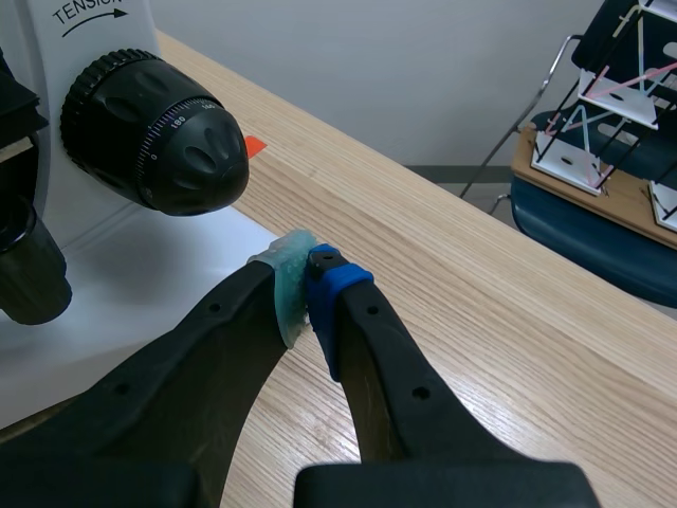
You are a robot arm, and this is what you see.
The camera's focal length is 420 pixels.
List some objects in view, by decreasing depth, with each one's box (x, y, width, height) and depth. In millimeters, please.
- brown wooden board: [512, 128, 165, 121]; 909 mm
- blue chair: [461, 0, 216, 308]; 829 mm
- orange paper piece: [245, 135, 23, 24]; 363 mm
- white microscope: [0, 0, 273, 428]; 209 mm

